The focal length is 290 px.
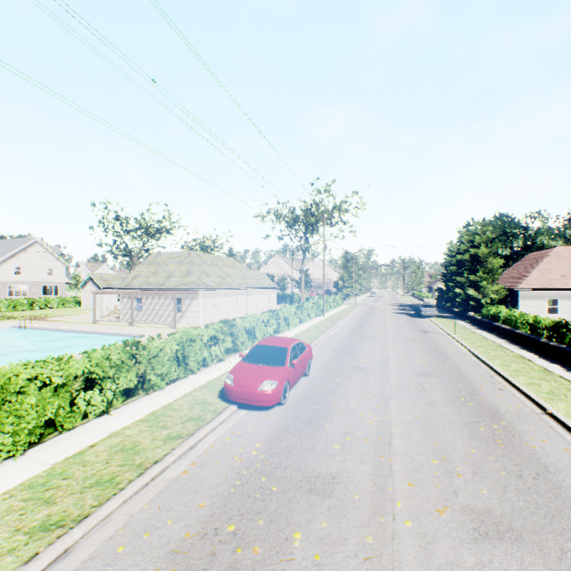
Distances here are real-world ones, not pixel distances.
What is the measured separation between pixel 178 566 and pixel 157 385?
6.74 m

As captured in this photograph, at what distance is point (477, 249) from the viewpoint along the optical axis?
99.1 feet

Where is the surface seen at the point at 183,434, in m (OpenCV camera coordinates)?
(-2.51, 3.64, 7.00)

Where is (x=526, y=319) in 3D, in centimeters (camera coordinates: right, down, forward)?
(1573, 224, 1861)

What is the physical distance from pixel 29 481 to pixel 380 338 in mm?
18725

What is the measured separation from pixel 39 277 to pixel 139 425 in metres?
60.0

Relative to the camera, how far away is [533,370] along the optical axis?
40.1 feet

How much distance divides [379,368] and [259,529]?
961cm

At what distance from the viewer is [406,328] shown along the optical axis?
24.7 m

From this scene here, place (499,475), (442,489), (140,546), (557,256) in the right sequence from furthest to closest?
(557,256) > (499,475) > (442,489) > (140,546)

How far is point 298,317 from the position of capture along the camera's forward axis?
26.4 metres

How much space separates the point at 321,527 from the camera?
4.41 metres

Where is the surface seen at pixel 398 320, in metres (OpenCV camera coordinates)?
(11.99, 3.74, 30.33)

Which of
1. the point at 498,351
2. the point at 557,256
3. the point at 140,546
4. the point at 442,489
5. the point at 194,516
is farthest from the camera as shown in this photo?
the point at 557,256

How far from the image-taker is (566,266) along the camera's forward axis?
28.1 metres

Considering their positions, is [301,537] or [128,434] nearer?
[301,537]

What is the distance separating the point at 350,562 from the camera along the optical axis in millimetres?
3852

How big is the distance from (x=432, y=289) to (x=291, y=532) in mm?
76570

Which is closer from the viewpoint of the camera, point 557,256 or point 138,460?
point 138,460

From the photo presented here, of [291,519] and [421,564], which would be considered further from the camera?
[291,519]

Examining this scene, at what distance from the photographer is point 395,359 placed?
14.5 m

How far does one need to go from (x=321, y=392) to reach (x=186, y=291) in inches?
807

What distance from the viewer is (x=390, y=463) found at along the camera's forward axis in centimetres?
600
